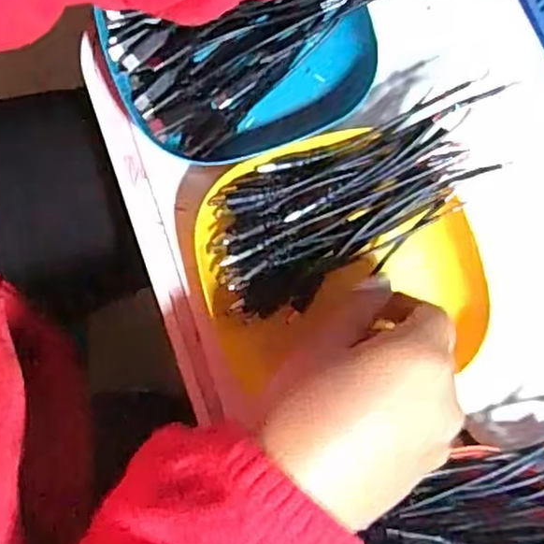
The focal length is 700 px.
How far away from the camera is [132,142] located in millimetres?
383

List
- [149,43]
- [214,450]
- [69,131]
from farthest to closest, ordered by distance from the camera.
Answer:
1. [69,131]
2. [149,43]
3. [214,450]

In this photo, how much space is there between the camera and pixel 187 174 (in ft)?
1.249

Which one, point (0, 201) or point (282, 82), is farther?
point (0, 201)

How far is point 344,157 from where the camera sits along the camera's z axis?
367 millimetres

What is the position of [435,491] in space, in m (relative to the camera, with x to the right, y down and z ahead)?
(0.078, 0.104, 0.356)

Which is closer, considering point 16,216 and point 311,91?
point 311,91

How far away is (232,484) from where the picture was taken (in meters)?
0.259

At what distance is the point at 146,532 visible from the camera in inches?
10.22

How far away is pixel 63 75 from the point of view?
0.462 meters

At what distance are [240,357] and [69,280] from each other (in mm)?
192

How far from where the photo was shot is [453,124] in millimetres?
359

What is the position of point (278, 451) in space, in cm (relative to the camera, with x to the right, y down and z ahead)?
(0.2, 6.6, 27.1)

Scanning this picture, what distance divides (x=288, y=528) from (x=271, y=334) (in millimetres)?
134

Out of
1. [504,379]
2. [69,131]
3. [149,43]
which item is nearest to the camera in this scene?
[149,43]

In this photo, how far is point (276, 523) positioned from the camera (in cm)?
25.3

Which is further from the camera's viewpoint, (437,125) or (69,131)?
(69,131)

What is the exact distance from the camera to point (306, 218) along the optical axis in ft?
1.182

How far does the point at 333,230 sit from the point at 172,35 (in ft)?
0.441

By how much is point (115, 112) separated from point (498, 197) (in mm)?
221

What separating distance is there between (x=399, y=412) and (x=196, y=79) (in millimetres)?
204

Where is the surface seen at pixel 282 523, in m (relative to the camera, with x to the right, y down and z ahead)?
(0.003, 0.086, 0.253)

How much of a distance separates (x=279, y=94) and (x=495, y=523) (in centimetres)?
24.3
